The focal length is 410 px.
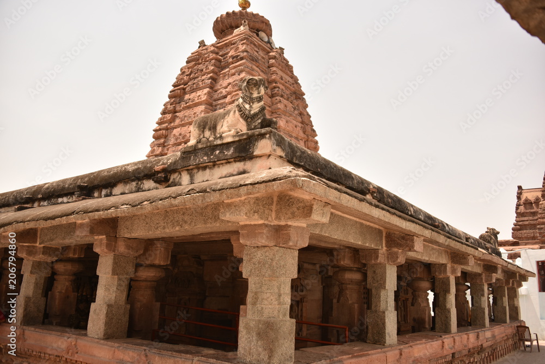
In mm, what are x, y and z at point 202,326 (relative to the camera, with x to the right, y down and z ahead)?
(-1280, 2639, 7406)

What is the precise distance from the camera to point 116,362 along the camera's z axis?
442 centimetres

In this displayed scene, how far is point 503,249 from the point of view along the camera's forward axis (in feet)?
64.4

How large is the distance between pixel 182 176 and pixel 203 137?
0.53m

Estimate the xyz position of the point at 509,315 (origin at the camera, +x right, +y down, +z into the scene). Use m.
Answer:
(7.92, 4.45, 13.55)

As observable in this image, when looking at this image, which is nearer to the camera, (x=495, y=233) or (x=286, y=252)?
(x=286, y=252)

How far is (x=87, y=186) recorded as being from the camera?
6.02 metres

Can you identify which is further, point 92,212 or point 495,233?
point 495,233

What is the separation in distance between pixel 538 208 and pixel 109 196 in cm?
2871

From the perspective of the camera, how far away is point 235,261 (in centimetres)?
704

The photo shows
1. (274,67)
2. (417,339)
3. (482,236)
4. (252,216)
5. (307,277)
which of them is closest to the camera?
(252,216)

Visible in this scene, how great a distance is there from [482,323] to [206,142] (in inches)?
327

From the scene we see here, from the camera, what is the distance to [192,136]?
4.88m

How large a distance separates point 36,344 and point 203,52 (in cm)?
1271

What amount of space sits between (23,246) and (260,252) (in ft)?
14.3

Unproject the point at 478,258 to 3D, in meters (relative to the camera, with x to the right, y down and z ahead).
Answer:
(4.08, 1.51, 8.02)

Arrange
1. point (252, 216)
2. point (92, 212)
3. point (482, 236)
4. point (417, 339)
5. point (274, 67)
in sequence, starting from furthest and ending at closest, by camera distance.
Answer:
point (274, 67)
point (482, 236)
point (417, 339)
point (92, 212)
point (252, 216)

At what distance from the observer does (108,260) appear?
16.6 feet

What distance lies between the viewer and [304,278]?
702 cm

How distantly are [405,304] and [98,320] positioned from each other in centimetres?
654

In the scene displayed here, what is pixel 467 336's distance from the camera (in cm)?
770

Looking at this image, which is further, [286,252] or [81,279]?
[81,279]

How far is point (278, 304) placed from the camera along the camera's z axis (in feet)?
11.5
